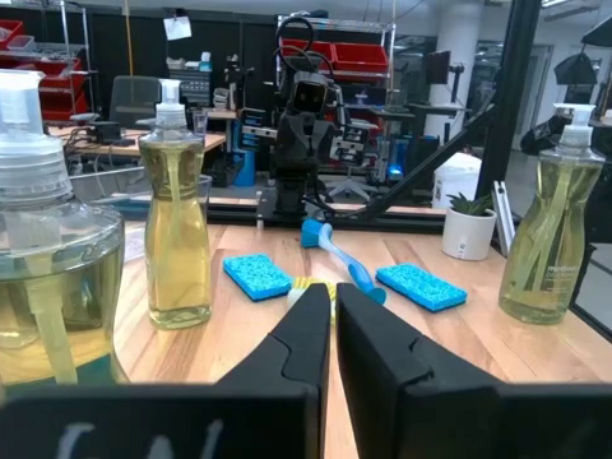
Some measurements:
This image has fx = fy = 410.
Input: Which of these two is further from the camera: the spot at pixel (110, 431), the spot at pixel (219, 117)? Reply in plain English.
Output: When the spot at pixel (110, 431) and the spot at pixel (219, 117) are compared by camera distance, the farther is the spot at pixel (219, 117).
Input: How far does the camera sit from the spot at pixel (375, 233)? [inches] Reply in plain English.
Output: The camera is separated from the spot at pixel (375, 233) by 29.8 inches.
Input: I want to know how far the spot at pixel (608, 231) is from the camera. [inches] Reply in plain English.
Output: The spot at pixel (608, 231) lies at roughly 31.0 inches from the camera.
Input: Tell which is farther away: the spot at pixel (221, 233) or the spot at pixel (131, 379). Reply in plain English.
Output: Checking the spot at pixel (221, 233) against the spot at pixel (131, 379), the farther from the camera turns out to be the spot at pixel (221, 233).
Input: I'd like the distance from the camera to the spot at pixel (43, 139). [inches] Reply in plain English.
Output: From where the picture was taken, the spot at pixel (43, 139) is about 5.4 inches away.
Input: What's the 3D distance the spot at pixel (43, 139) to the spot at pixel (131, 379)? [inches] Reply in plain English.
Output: The actual distance between the spot at pixel (43, 139) and the spot at pixel (131, 379) is close to 10.9 inches.
